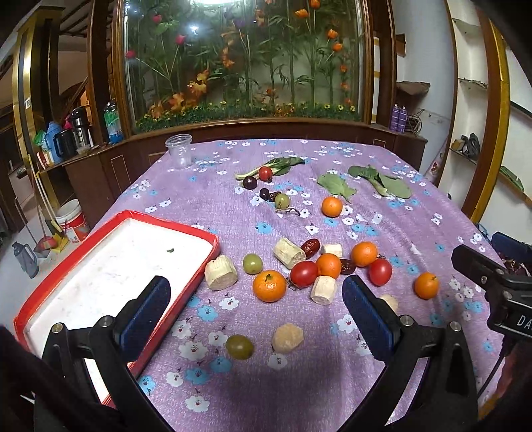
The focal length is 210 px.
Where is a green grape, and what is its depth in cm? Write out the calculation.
Location: (252, 264)
Endpoints: (252, 253), (252, 274)
Size in the image = 274 - 253 = 21 px
True size ~ 2.5 cm
Depth = focal length * true size / size in the image = 210 * 2.5 / 21 = 25.0 cm
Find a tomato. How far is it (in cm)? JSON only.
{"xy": [379, 273], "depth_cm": 20.4}
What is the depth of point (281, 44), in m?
1.009
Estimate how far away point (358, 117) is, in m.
1.295
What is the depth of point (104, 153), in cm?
109.1
